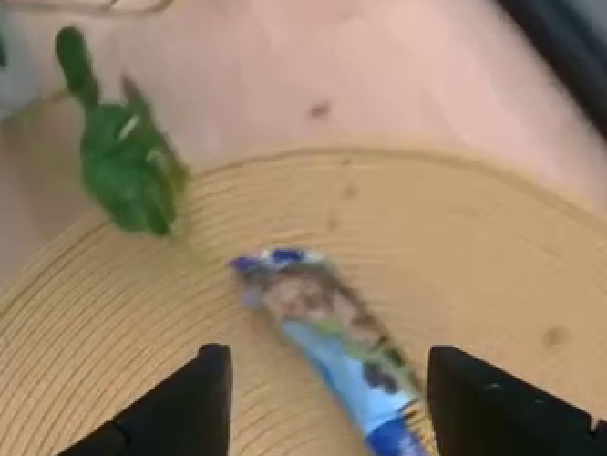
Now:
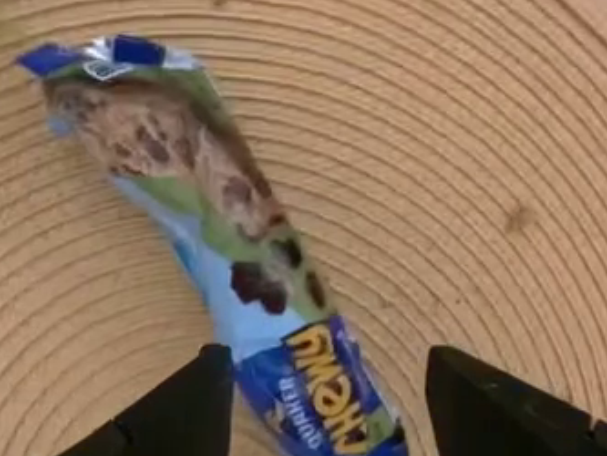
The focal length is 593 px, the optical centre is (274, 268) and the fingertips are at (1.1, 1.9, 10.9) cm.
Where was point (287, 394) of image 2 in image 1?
[405, 449]
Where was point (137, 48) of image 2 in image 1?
[287, 253]
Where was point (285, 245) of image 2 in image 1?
[392, 353]
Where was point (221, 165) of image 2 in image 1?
[348, 308]
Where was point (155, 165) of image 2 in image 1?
[311, 311]
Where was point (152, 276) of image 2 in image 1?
[305, 394]
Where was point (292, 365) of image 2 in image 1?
[407, 430]
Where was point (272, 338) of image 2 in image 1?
[391, 411]
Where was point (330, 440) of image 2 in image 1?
out of view
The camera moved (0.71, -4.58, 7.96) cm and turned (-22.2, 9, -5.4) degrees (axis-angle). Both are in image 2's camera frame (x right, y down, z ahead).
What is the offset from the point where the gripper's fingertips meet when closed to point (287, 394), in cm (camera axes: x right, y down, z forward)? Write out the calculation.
Match in image 1: (405, 449)
Lens distortion: small
Without the rotation = (405, 449) rotated by (22.2, -9, 5.4) degrees = (300, 219)
Shift in y = 219 − 394 = -175 px
Pixels from centre = 219 − 268 = -49 px
Depth = (focal length × move down − pixels from centre × move ahead) / shift = (593 × (-4.58) − (-49) × 7.96) / (-175) = (-2715.94 − (-390.04)) / (-175) = -2325.9 / (-175) = 13.3 cm
Right of the camera = (x − centre x) × depth / focal length = (287 − 274) × 13.3 / 593 = 0.3 cm
Down from the camera = (y − centre y) × depth / focal length = (394 − 268) × 13.3 / 593 = 2.8 cm
From the fingertips = (right, down, depth) − fingertips = (0.3, 2.8, 13.3) − (1.1, 1.9, 10.9) = (-0.8, 0.9, 2.4) cm
If I closed now, would that point be between the fingertips? no
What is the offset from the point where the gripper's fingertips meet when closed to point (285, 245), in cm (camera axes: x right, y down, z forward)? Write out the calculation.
Match in image 1: (392, 353)
Lens distortion: small
Without the rotation = (392, 353) rotated by (22.2, -9, 5.4) degrees = (300, 127)
Shift in y = 127 − 245 = -118 px
Pixels from centre = 127 − 268 = -141 px
Depth = (focal length × move down − pixels from centre × move ahead) / shift = (593 × (-4.58) − (-141) × 7.96) / (-118) = (-2715.94 − (-1122.36)) / (-118) = -1593.58 / (-118) = 13.5 cm
Right of the camera = (x − centre x) × depth / focal length = (285 − 274) × 13.5 / 593 = 0.3 cm
Down from the camera = (y − centre y) × depth / focal length = (245 − 268) × 13.5 / 593 = -0.5 cm
From the fingertips = (right, down, depth) − fingertips = (0.3, -0.5, 13.5) − (1.1, 1.9, 10.9) = (-0.8, -2.4, 2.6) cm
If I closed now, would that point be between the fingertips? no
